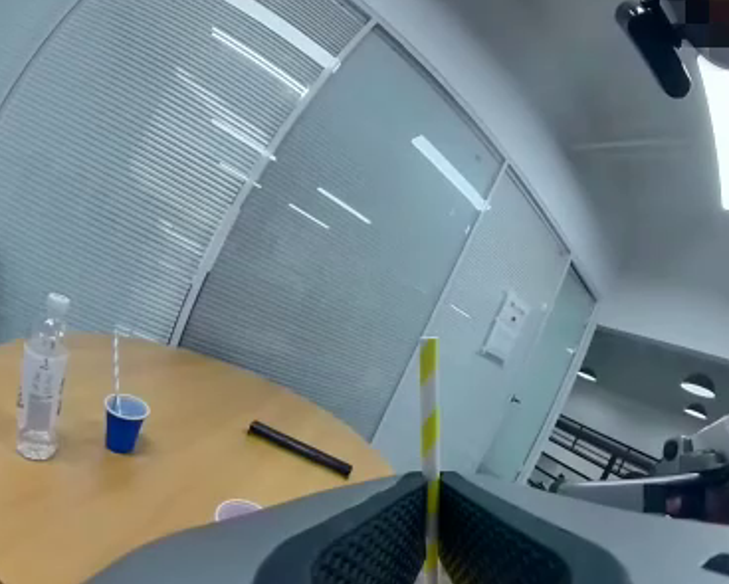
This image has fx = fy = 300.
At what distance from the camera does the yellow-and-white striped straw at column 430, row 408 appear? 0.10 metres
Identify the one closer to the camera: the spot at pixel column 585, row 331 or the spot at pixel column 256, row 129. the spot at pixel column 256, row 129
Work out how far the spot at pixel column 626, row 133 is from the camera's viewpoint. 1.75 metres
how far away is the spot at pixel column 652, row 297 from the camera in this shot 2.13 metres
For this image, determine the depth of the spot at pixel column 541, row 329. 2.10 metres
